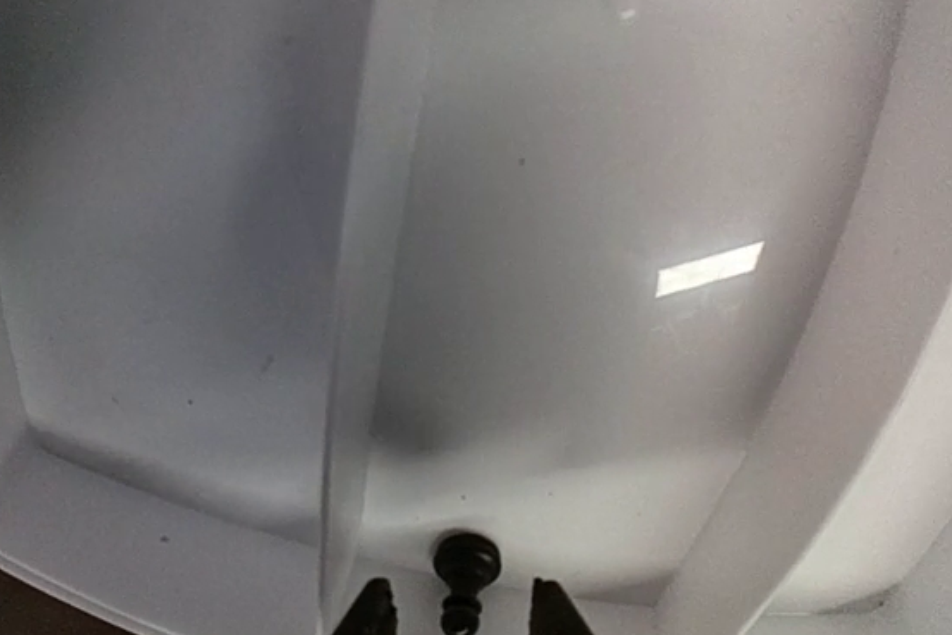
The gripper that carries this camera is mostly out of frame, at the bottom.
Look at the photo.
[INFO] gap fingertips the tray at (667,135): 9 cm
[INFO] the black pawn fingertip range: 3 cm
